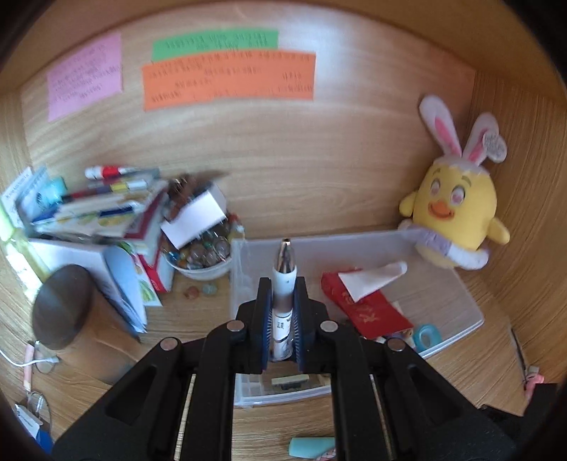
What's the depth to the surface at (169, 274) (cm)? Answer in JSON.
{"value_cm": 25.5}
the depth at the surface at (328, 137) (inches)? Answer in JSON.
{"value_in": 10.7}
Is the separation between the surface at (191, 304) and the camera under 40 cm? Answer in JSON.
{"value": true}
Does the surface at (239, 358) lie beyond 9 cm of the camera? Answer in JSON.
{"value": false}
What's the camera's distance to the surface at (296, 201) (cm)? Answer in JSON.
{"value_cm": 32.5}
